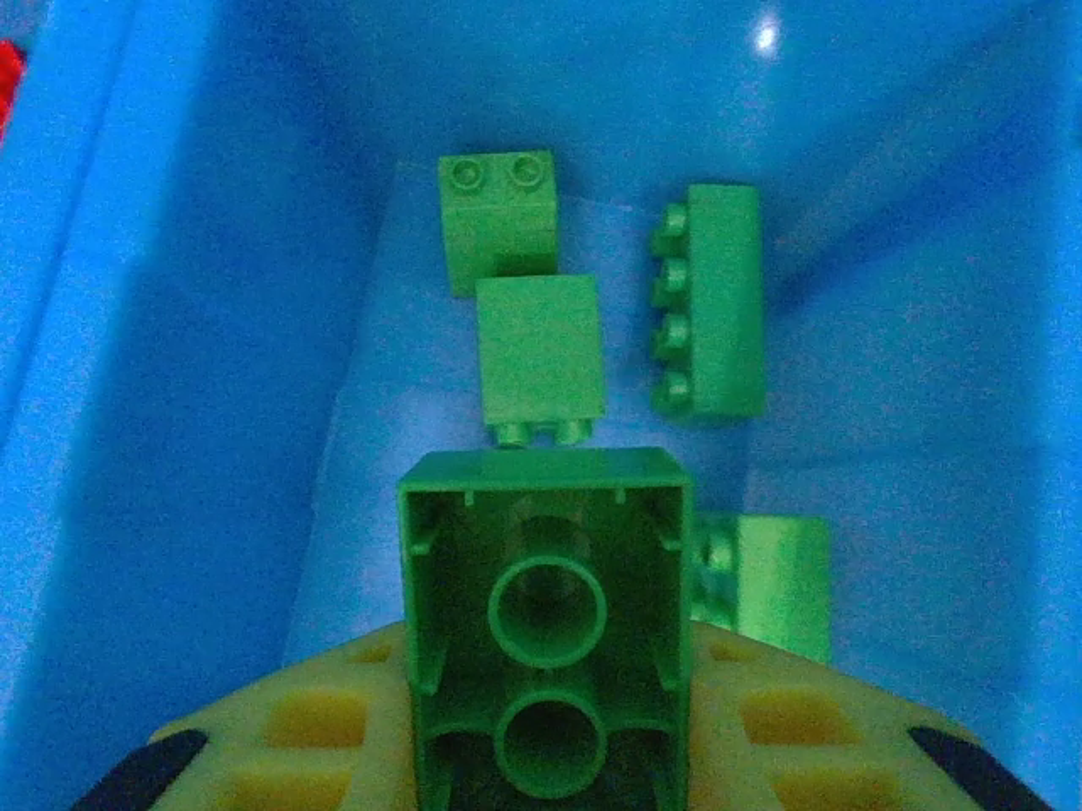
Operator: Between the green lego near column 546, row 558 and the green brick near column 707, row 240, which is further from where the shot was taken? Tell me briefly.
Robot: The more distant is the green brick.
